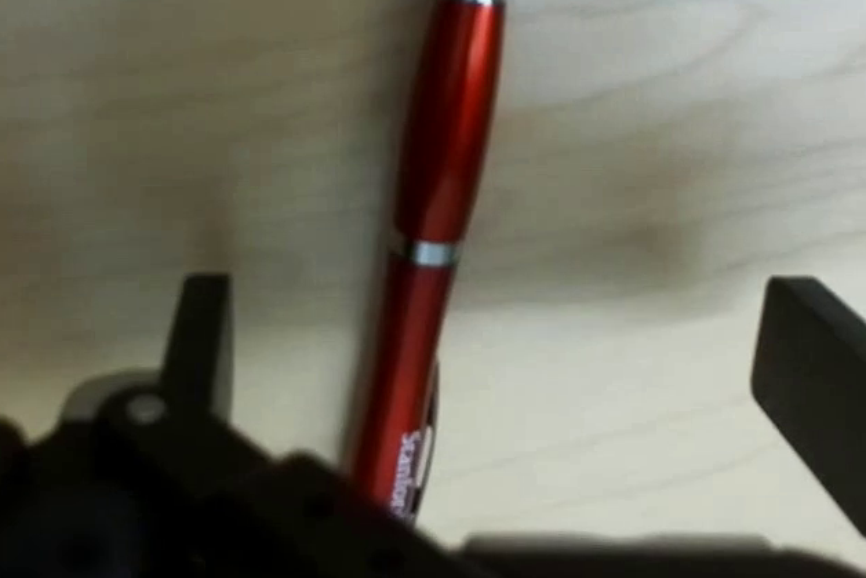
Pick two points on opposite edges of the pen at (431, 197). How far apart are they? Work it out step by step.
Actual size ~ 1.3 cm
Edge pixels: (395, 191), (474, 205)
Apparent size = sqrt((474 - 395)**2 + (205 - 191)**2) = 80 px
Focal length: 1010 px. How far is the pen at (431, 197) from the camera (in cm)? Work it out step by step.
Depth = focal length * actual size / apparent size = 1010 * 1.3 / 80 = 16.4 cm
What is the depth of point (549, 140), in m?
0.164
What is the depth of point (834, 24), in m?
0.160
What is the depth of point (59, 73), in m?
0.153
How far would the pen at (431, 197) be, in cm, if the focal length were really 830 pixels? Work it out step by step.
Depth = focal length * actual size / apparent size = 830 * 1.3 / 80 = 13.5 cm
